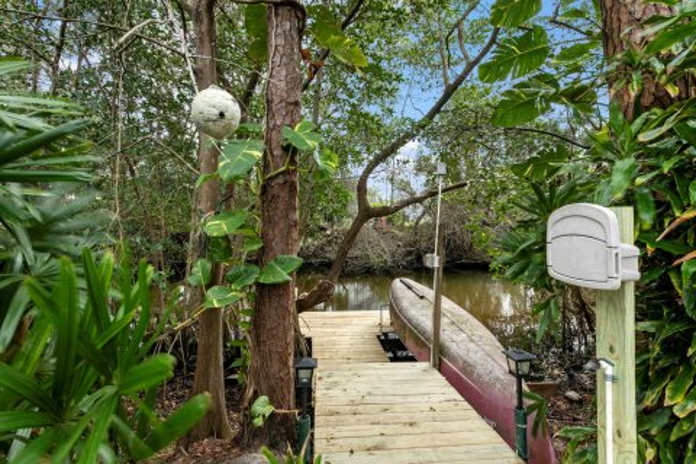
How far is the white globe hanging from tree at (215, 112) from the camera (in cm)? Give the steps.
Edge pixels: (215, 85), (215, 139)
Physical size ≈ 22.2 cm
Size in pixels = 139 - 85 = 54 px
Focal length ≈ 390 px
Distance from the camera = focal length * physical size / size in pixels = 390 * 22.2 / 54 = 160.3 cm
